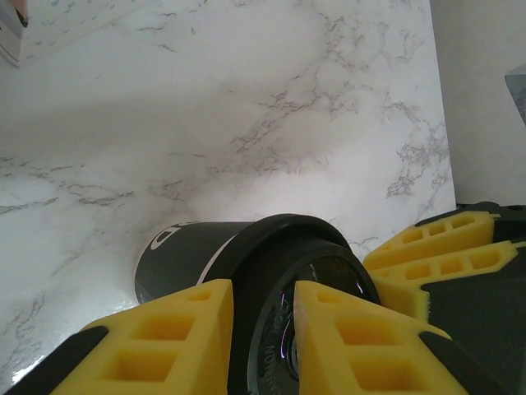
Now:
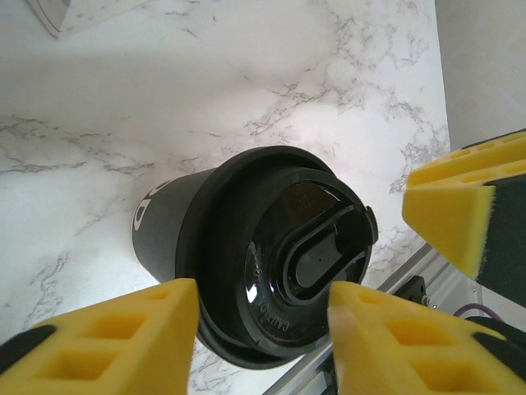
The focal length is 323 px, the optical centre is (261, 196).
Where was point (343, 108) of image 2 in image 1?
[336, 114]
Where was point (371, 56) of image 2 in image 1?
[364, 56]
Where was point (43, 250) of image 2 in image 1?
[17, 295]
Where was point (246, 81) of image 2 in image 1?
[230, 94]
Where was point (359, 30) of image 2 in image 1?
[350, 30]
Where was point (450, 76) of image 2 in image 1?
[447, 70]
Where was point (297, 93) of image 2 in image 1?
[286, 102]
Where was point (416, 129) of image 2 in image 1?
[412, 129]
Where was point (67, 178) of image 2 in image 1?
[39, 216]
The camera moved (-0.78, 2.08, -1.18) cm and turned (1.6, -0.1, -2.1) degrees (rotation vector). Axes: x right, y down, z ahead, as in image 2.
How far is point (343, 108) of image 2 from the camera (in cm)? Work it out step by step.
In image 1: (336, 114)
Lens distortion: small
Corrected for the turn = (336, 114) rotated by (-1.6, 0.1, 2.1) degrees = (339, 126)
Shift in y = 126 - 108 = 18 px
Pixels from centre = 126 - 196 = -70 px
Depth = (focal length * move down - pixels from centre * move ahead) / shift = (323 * 2.08 - (-70) * (-1.18)) / 18 = (671.84 - 82.6) / 18 = 589.24 / 18 = 32.7 cm
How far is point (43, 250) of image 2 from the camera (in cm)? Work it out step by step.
In image 1: (17, 295)
Lens distortion: small
Corrected for the turn = (17, 295) rotated by (-1.6, 0.1, 2.1) degrees = (12, 296)
Shift in y = 296 - 250 = 46 px
Pixels from centre = 296 - 196 = 100 px
Depth = (focal length * move down - pixels from centre * move ahead) / shift = (323 * 2.08 - 100 * (-1.18)) / 46 = (671.84 - (-118)) / 46 = 789.84 / 46 = 17.2 cm
